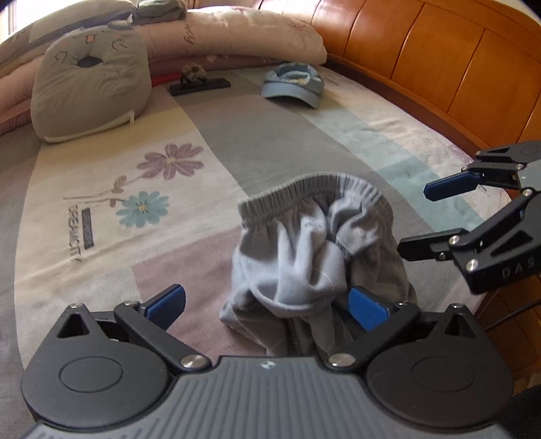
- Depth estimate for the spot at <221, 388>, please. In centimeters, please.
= 5.1
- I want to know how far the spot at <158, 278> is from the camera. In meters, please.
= 0.242
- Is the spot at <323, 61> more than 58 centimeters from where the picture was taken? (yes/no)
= Yes.
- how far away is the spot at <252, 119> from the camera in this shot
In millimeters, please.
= 486
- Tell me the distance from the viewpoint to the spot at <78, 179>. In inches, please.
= 12.6
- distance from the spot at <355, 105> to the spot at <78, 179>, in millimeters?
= 706
